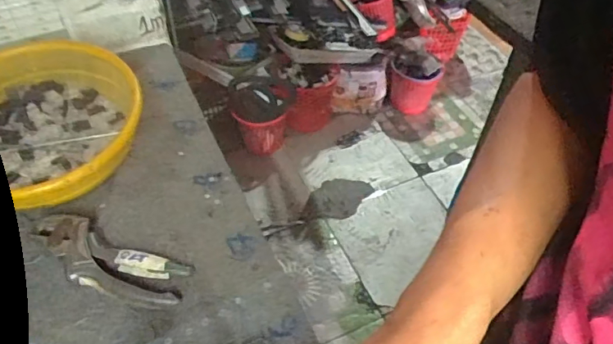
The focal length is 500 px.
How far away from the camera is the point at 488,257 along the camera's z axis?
0.285 meters

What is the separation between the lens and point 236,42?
1882 mm

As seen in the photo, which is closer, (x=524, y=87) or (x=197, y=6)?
(x=524, y=87)

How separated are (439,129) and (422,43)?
35.9 centimetres

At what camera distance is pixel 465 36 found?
2218mm

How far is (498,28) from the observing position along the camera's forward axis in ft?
2.227

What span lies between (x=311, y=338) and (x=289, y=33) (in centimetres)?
144.4

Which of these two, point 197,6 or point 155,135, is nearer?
point 155,135

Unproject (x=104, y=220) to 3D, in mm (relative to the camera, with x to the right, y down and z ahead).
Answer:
(-225, 54, 552)

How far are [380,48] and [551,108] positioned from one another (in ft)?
5.233

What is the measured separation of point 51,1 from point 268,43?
50.91 inches

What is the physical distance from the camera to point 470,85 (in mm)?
2086

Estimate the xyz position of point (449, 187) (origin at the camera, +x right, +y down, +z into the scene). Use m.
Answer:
(0.504, 0.053, 1.750)

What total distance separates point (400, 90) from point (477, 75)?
1.563ft

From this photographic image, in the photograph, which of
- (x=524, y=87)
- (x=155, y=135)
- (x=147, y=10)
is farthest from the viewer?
(x=147, y=10)

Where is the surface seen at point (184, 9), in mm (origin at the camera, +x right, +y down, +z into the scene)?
(-382, -510, 1557)

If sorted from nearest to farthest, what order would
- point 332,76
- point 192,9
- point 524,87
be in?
point 524,87
point 192,9
point 332,76

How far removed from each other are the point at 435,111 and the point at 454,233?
5.750ft

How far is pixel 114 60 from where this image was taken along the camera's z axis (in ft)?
1.941

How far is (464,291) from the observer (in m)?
0.273

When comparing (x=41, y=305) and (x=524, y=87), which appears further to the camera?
(x=41, y=305)

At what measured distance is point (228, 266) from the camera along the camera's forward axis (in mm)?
519

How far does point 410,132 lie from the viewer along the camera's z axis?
191.6cm
